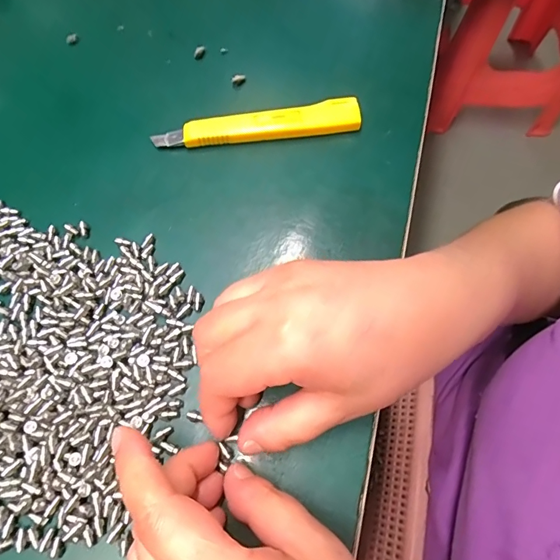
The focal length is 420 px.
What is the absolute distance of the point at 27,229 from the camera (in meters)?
0.258

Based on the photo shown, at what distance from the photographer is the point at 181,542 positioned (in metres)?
0.143

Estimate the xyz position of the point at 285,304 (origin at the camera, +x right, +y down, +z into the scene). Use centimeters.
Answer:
(0.2, 1.0, 17.4)

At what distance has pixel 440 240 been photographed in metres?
1.424

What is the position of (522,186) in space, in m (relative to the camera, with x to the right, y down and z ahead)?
(0.742, -0.285, 1.287)

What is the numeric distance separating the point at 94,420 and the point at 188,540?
9.6cm

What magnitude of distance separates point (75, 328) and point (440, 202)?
1.323m

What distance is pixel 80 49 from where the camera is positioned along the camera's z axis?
1.029ft

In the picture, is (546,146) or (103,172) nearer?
(103,172)

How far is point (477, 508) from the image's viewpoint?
0.231 meters

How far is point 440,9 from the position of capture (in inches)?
12.54

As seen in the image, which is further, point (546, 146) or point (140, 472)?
point (546, 146)

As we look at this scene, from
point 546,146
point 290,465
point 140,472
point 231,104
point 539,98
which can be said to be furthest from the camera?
point 546,146

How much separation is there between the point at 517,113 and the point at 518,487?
3.871ft

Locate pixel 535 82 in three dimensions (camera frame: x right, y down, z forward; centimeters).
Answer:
(62.7, -48.4, 103.0)

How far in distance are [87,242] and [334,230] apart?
5.92 inches

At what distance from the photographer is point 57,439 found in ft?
0.692

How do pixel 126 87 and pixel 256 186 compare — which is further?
pixel 126 87

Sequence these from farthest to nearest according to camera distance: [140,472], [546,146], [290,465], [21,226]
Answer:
[546,146], [21,226], [290,465], [140,472]

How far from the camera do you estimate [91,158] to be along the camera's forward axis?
28.0cm

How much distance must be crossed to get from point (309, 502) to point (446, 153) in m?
1.245

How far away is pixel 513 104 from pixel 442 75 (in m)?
0.256

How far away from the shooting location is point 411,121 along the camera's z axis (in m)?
0.278
